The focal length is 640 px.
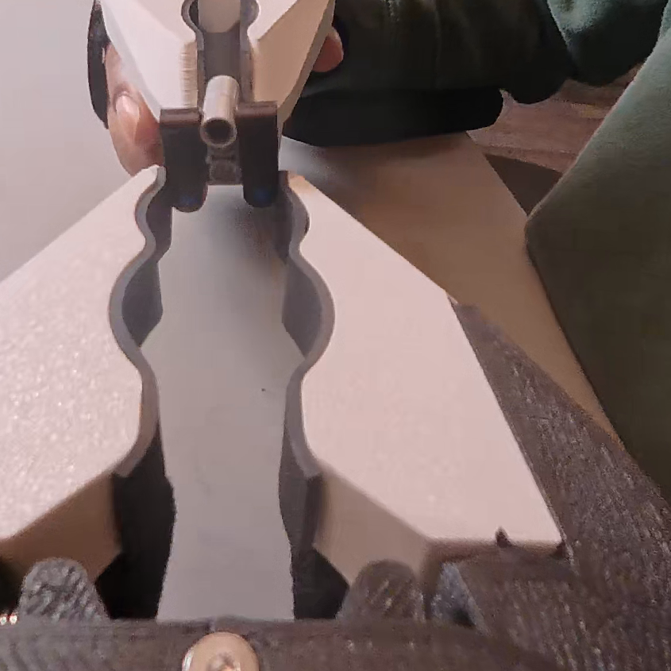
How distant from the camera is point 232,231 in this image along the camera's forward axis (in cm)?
28.4

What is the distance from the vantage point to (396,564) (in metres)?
0.068

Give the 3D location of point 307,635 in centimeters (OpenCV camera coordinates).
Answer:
(-0.3, 2.4, 5.7)

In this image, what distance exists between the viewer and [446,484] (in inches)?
2.98

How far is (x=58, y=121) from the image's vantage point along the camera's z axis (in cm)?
30.2

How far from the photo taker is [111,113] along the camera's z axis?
187 mm

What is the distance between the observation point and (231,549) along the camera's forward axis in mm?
190

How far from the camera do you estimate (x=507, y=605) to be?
0.067 m

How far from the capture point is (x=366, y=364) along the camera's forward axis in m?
0.088

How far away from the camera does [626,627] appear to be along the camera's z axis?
0.220 ft
